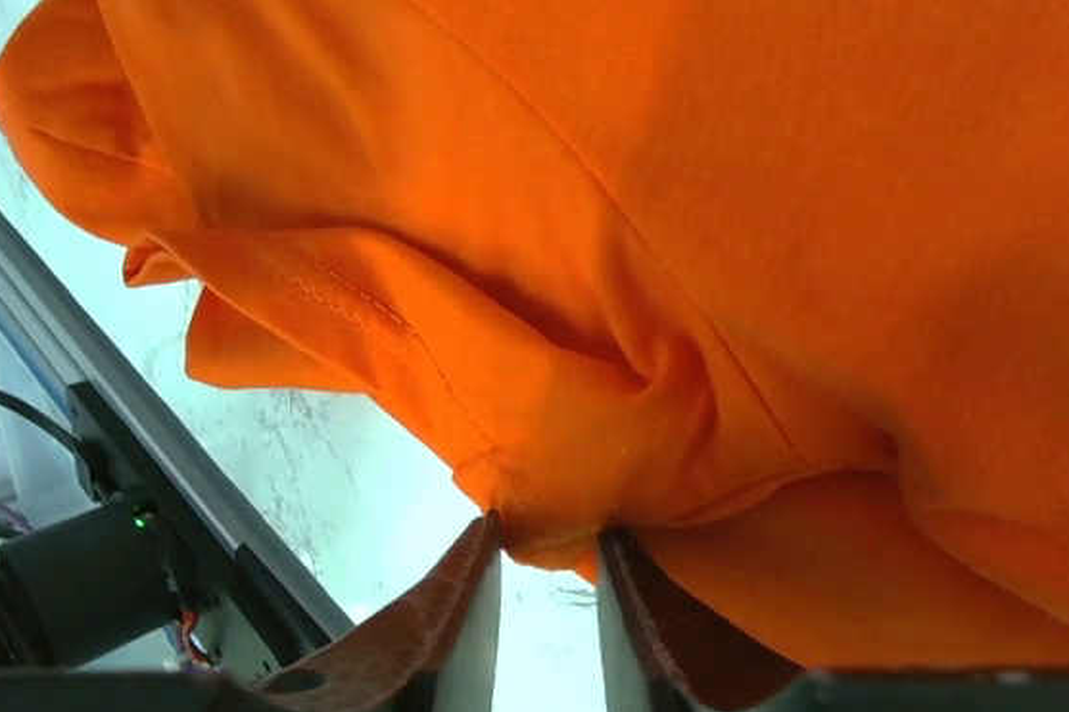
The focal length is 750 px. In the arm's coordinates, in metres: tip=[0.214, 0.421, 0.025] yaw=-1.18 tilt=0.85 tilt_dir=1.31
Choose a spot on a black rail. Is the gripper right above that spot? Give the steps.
Black rail: pixel (164, 484)
Going straight down, the gripper lands at: (547, 534)
Error right in the picture ≈ -0.247 m
Error up in the picture ≈ -0.075 m, ignoring height (the point only appears above the landing spot because of the viewpoint)
Picture right, in the arm's axes = (cos(yaw), sin(yaw)) = (cos(-1.18), sin(-1.18)) = (0.381, -0.925)
Picture up, in the arm's axes = (-sin(yaw), cos(yaw)) = (0.925, 0.381)
Move = error right * picture right + error up * picture up = -0.247 * (0.381, -0.925) + (-0.075) * (0.925, 0.381) = (-0.163, 0.200) m
New position = tip + move = (0.214, 0.421) + (-0.163, 0.200) = (0.051, 0.621) m
Length of the move = sqrt((-0.163)^2 + 0.200^2) = 0.258 m
Lined up (within 0.02 m)? 0.258 >= 0.02, so no
